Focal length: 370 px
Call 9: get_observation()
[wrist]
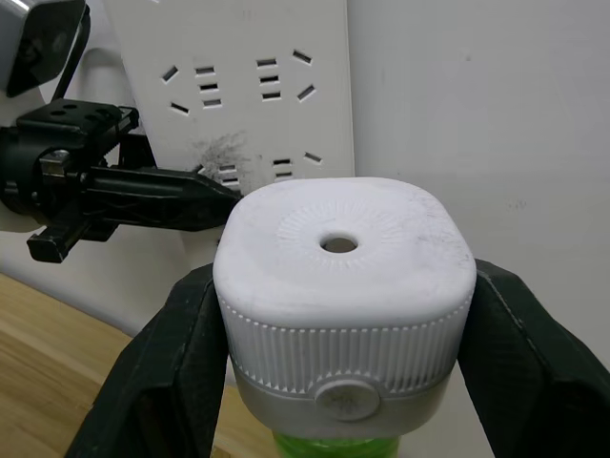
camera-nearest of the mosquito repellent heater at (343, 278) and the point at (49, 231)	The mosquito repellent heater at (343, 278)
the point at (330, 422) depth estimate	0.078 meters
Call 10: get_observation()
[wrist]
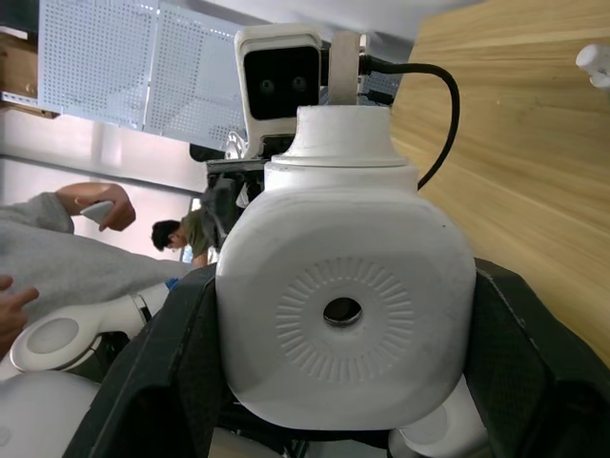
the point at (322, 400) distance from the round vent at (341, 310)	0.021 meters
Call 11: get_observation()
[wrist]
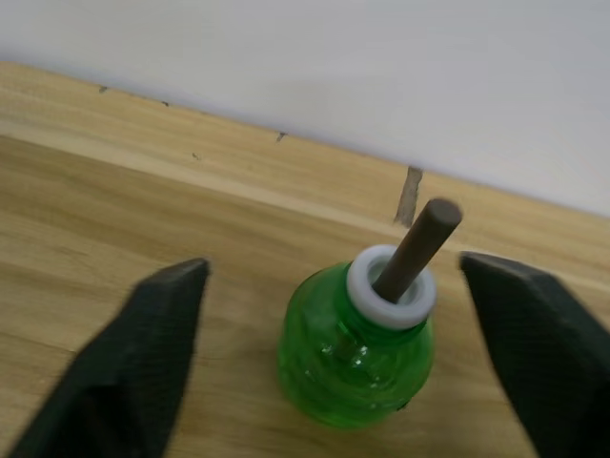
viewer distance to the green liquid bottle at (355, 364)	0.096 meters
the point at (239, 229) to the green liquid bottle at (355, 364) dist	0.088 meters
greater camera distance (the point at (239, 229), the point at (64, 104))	The point at (64, 104)
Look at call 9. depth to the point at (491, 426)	0.072 meters
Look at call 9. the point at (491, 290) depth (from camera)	0.074 meters
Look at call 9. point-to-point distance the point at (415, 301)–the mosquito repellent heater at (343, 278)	0.014 meters
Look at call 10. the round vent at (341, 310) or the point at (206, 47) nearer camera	The round vent at (341, 310)
